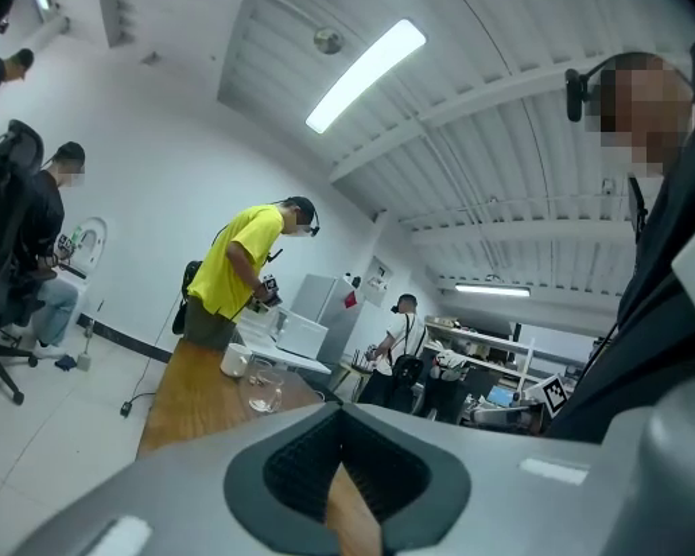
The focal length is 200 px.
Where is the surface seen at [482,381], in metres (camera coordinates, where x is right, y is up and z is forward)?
(1.870, -1.366, 2.272)

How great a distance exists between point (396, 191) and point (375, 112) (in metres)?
1.030

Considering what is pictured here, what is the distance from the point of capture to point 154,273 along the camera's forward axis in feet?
4.449

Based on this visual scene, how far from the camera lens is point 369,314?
8.807 ft

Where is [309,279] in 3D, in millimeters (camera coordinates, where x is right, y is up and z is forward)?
(-417, -11, 2179)

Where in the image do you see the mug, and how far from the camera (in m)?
(233, 361), 0.573 m

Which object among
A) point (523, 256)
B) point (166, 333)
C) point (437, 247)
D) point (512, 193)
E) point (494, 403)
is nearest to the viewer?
point (166, 333)

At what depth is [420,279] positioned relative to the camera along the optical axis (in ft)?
11.451

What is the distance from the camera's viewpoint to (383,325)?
286.9 cm

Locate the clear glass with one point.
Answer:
(264, 393)

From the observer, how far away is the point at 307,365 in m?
1.191

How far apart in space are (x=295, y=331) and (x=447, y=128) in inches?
80.12

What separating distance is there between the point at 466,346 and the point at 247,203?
398.0 centimetres

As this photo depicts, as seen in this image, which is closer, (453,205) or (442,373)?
(442,373)

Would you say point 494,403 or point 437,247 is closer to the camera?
point 494,403

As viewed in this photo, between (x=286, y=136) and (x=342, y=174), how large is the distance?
0.799 metres

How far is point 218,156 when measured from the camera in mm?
1658

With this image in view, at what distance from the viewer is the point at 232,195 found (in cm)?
177.2

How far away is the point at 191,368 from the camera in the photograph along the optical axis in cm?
49.7
